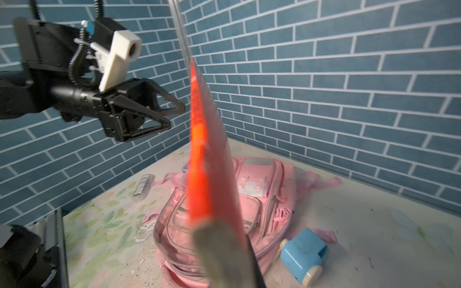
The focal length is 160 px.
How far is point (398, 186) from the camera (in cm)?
47.1
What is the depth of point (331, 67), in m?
0.450
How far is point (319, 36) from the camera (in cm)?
43.5
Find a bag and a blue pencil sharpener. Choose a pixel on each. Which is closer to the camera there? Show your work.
Bag: pixel (264, 176), depth: about 51.2 cm
Blue pencil sharpener: pixel (303, 251), depth: about 31.8 cm
Compare the depths: 31.8 < 51.2
Closer: blue pencil sharpener
